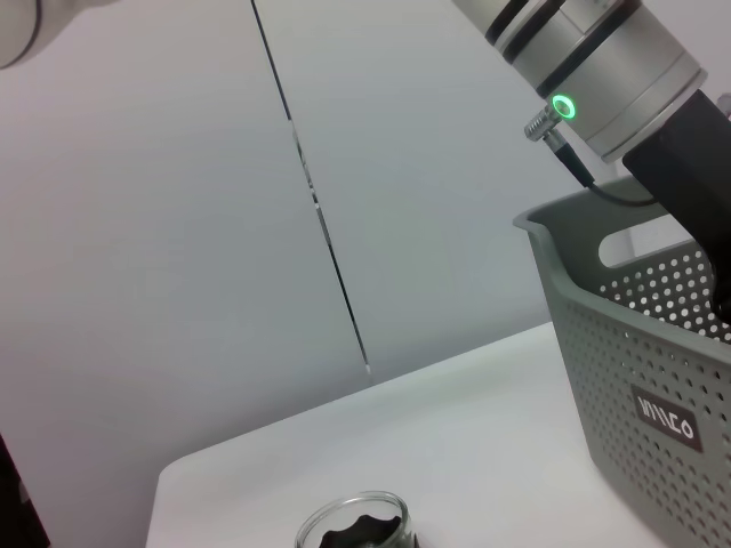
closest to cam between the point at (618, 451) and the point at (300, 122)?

The point at (618, 451).

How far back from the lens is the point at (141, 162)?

75.0 centimeters.

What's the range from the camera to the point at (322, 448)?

67.6 centimeters.

